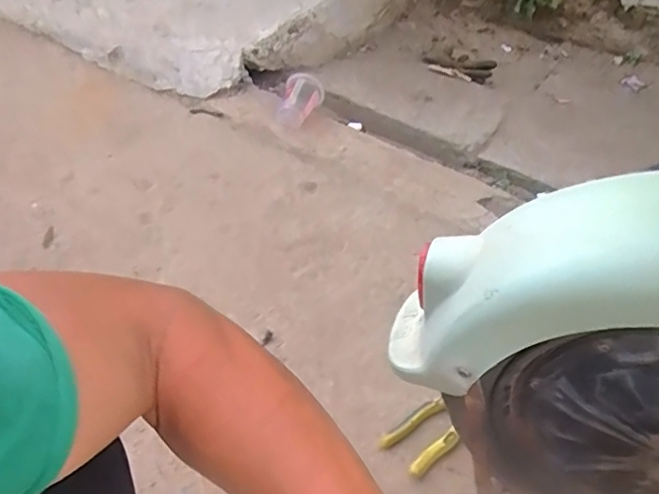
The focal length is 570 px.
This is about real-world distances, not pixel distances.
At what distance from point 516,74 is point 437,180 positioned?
532mm

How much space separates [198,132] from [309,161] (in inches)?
10.69

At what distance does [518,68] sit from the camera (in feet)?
4.93

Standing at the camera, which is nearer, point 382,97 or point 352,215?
point 352,215

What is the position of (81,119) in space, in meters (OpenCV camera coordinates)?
(-0.566, -0.291, 1.301)

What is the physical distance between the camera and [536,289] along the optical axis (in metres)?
0.33

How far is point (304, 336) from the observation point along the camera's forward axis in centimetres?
85.5

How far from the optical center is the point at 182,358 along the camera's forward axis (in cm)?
31.4

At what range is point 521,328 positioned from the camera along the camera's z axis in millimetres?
354

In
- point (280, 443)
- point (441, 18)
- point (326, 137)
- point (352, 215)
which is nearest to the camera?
point (280, 443)

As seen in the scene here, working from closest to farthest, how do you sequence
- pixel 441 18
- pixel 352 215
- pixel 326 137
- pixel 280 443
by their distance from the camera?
pixel 280 443, pixel 352 215, pixel 326 137, pixel 441 18

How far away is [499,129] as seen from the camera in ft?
4.20

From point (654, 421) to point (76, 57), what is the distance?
154.2 centimetres

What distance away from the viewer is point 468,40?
1613 mm

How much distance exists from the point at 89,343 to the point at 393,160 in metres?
0.96

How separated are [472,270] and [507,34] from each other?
1.44 meters

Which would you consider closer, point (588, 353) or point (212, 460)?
point (212, 460)

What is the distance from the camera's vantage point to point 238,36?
4.433 feet

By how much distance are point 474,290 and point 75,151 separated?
42.13 inches

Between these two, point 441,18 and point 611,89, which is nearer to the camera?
point 611,89

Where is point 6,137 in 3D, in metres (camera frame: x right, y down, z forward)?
(-0.713, -0.242, 1.259)

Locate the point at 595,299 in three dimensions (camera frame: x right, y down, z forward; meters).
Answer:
(0.147, 0.029, 0.313)

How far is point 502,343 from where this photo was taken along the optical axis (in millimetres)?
368
